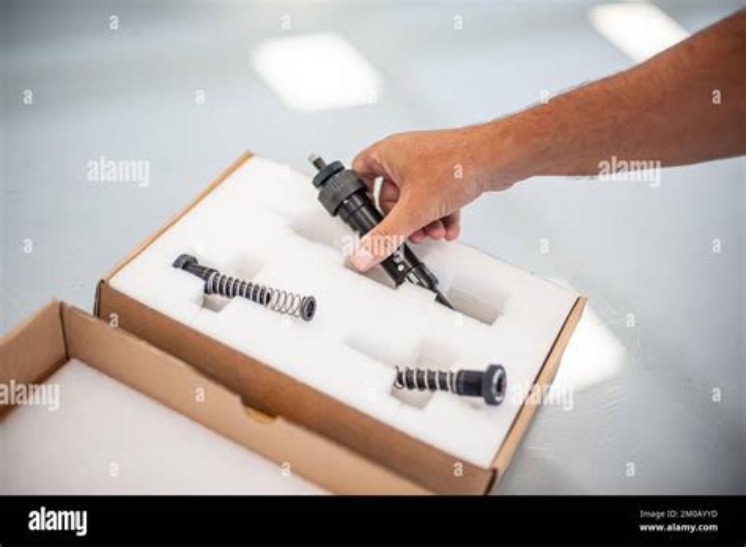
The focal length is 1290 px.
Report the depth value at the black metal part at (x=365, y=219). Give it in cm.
94.1 cm.
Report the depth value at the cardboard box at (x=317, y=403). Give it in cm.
85.4 cm.
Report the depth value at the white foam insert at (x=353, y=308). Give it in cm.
91.0 cm.
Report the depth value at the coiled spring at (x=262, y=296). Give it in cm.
89.3 cm.
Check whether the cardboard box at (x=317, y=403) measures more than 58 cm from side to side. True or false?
False.
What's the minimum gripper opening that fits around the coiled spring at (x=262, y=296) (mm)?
14 mm.
